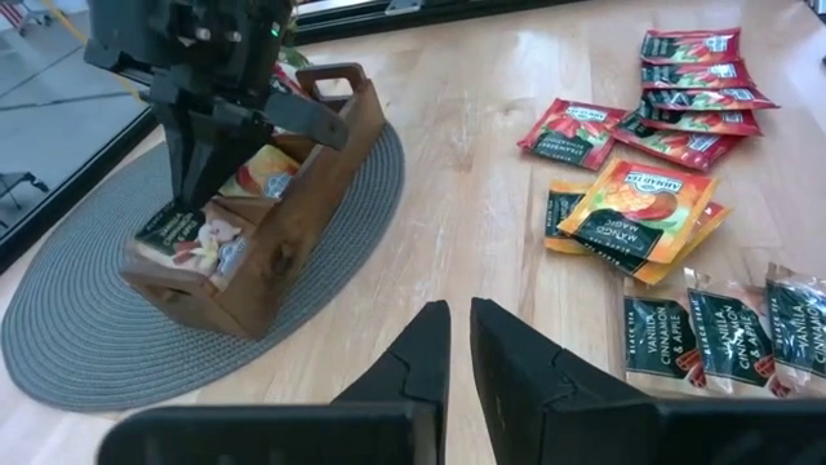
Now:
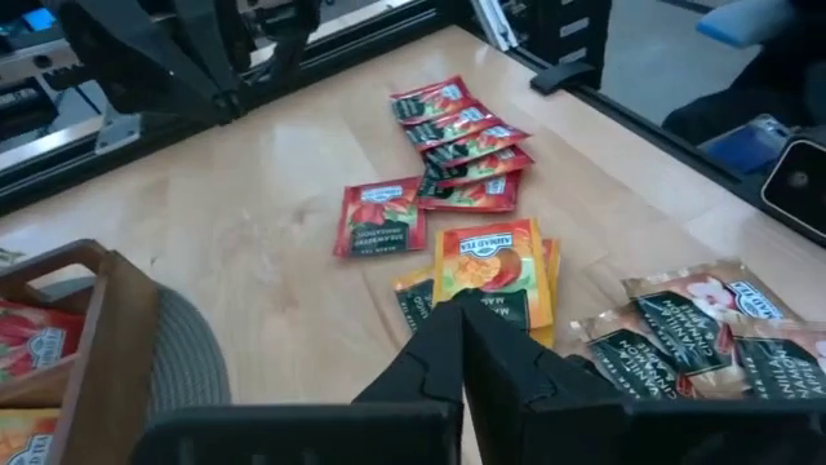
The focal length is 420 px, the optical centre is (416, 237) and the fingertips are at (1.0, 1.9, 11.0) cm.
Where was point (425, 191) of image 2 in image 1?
[626, 125]
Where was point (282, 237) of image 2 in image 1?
[484, 119]
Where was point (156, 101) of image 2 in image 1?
out of view
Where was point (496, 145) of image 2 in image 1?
[728, 105]
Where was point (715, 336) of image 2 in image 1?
out of view
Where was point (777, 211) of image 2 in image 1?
out of view
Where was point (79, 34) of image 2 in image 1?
out of view
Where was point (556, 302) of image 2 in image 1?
[688, 253]
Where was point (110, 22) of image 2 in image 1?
out of view
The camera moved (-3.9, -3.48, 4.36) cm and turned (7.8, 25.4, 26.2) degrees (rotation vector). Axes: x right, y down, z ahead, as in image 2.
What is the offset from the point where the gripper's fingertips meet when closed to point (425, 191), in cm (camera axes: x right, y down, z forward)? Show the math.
In image 1: (626, 125)
Lens distortion: small
Without the rotation = (626, 125) rotated by (-7.8, -25.4, -26.2) degrees = (378, 158)
Shift in x = 378 - 425 = -47 px
Pixels from centre = 378 - 416 = -38 px
Depth = (focal length * move right - pixels from centre * move ahead) / shift = (420 * (-3.9) - (-38) * 4.36) / (-47) = (-1638 - (-165.68)) / (-47) = -1472.32 / (-47) = 31.3 cm
Right of the camera = (x - centre x) * depth / focal length = (425 - 416) * 31.3 / 420 = 0.7 cm
Down from the camera = (y - centre y) * depth / focal length = (191 - 237) * 31.3 / 420 = -3.4 cm
From the fingertips = (right, down, depth) - fingertips = (0.7, -3.4, 31.3) - (1.0, 1.9, 11.0) = (-0.3, -5.3, 20.3) cm
Between the fingers? no
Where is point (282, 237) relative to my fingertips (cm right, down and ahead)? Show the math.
In image 1: (484, 119)
Lens distortion: small
Without the rotation = (484, 119) rotated by (-7.8, -25.4, -26.2) degrees = (252, 198)
Shift in y = 198 - 237 = -39 px
Pixels from centre = 198 - 237 = -39 px
Depth = (focal length * move down - pixels from centre * move ahead) / shift = (420 * (-3.48) - (-39) * 4.36) / (-39) = (-1461.6 - (-170.04)) / (-39) = -1291.56 / (-39) = 33.1 cm
Right of the camera ≈ -10.7 cm
Down from the camera ≈ -0.1 cm
From the fingertips = (right, down, depth) - fingertips = (-10.7, -0.1, 33.1) - (1.0, 1.9, 11.0) = (-11.7, -2.0, 22.1) cm
Between the fingers? no
